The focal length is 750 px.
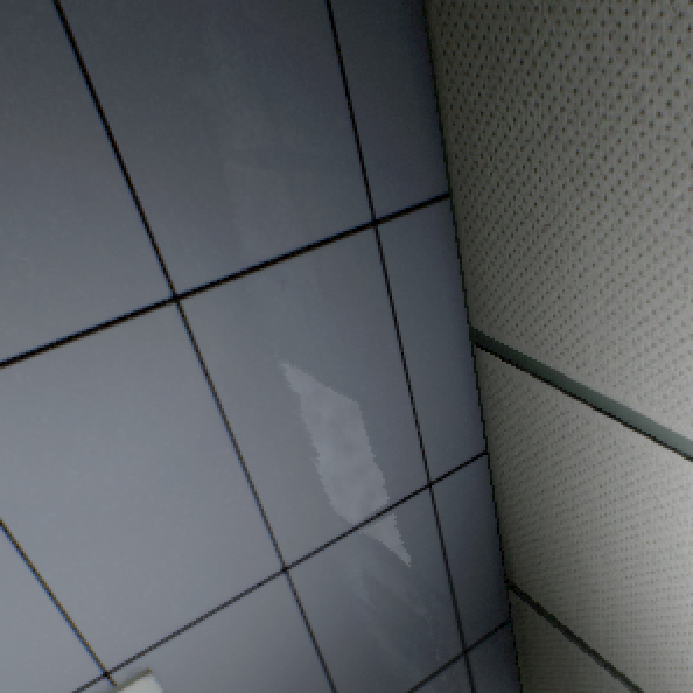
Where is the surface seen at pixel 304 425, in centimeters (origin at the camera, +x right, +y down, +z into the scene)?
(-9, 21, 193)

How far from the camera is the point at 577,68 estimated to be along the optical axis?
1362mm

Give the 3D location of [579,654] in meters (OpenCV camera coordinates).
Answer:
(0.76, 1.01, 2.24)

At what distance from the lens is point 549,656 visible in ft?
8.06

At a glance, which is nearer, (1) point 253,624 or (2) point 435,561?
(1) point 253,624

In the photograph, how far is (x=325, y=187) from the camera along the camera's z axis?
1.75 meters

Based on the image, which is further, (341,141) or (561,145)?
(341,141)

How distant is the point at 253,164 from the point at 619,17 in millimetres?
772

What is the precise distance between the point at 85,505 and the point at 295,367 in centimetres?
55

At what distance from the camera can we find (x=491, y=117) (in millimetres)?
1633

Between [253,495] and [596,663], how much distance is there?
122cm

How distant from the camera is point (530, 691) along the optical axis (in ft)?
9.00

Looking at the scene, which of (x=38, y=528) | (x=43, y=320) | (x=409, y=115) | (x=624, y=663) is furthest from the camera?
(x=624, y=663)

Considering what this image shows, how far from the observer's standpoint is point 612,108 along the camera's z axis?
132 centimetres

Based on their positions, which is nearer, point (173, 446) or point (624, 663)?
point (173, 446)

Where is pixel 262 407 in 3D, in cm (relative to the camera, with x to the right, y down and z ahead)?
(-19, 15, 185)

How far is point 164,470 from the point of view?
1.78 metres

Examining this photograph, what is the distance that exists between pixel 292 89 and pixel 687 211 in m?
0.84

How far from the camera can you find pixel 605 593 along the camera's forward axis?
6.42 feet

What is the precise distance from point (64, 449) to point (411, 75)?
43.1 inches

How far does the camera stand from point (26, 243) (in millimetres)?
1514

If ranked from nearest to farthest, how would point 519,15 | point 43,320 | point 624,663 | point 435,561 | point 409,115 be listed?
point 519,15
point 43,320
point 409,115
point 624,663
point 435,561

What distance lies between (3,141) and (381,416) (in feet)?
3.36
